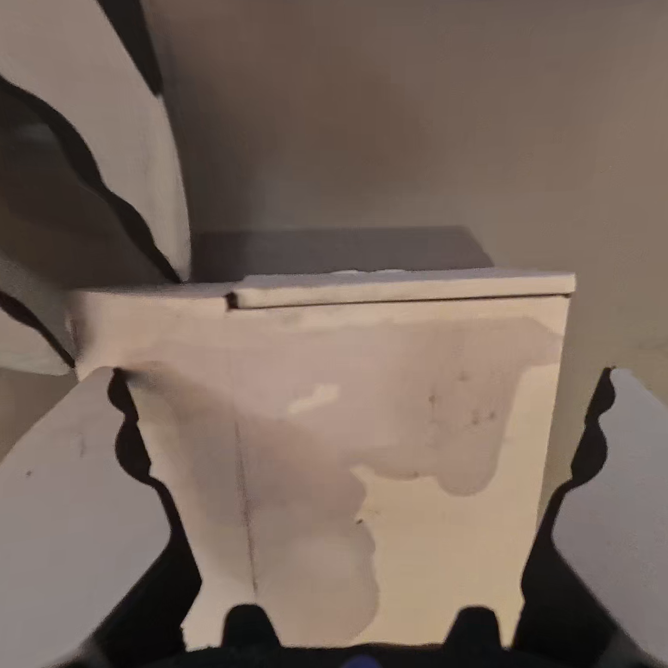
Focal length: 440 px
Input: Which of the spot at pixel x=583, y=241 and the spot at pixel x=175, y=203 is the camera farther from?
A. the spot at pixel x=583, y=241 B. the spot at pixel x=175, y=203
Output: A
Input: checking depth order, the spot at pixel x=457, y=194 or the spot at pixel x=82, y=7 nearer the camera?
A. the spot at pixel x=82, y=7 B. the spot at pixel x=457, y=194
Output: A
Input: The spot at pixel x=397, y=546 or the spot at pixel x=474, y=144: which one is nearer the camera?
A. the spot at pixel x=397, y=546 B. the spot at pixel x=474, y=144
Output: A
